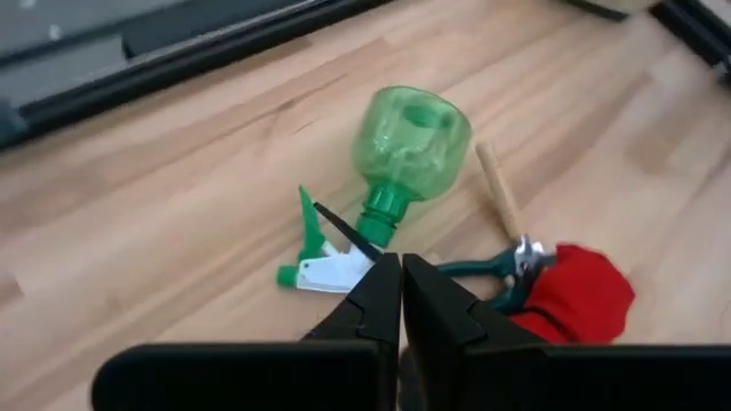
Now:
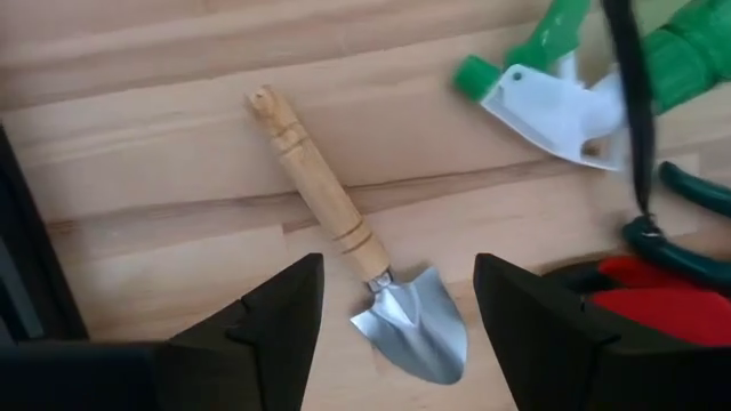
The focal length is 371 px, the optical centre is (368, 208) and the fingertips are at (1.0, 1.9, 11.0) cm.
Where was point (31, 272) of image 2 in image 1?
out of view
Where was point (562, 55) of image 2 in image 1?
[322, 245]
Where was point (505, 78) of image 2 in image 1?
[301, 269]
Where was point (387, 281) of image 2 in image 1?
out of view
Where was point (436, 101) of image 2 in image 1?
[276, 297]
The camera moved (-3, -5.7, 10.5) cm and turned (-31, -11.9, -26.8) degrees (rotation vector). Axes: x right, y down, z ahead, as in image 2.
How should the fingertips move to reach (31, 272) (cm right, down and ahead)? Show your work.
Match in image 1: out of view, so can't triangulate
Depth by eye ≈ 15.6 cm
Right of the camera ≈ -14.4 cm
Down from the camera ≈ 2.7 cm
From the fingertips = (right, down, depth) - fingertips = (-14.4, 2.7, 15.6) - (1.0, 1.9, 11.0) = (-15.4, 0.8, 4.6) cm
Between the fingers? no
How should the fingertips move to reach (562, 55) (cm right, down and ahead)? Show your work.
Match in image 1: (322, 245)
Lens distortion: small
Corrected for the turn = (322, 245) rotated by (31, 11.9, 26.8) degrees = (436, 31)
Disparity in x = 436 - 562 = -126 px
Pixels from centre = 436 - 368 = 68 px
Depth = (focal length · move right - pixels from centre · move ahead) / disparity = (371 · (-3) - 68 · 10.5) / (-126) = (-1113 - 714) / (-126) = -1827 / (-126) = 14.5 cm
Right of the camera = (x - centre x) · depth / focal length = (562 - 368) · 14.5 / 371 = 7.6 cm
Down from the camera = (y - centre y) · depth / focal length = (55 - 208) · 14.5 / 371 = -6.0 cm
From the fingertips = (right, down, depth) - fingertips = (7.6, -6.0, 14.5) - (1.0, 1.9, 11.0) = (6.6, -7.9, 3.5) cm
Between the fingers? no
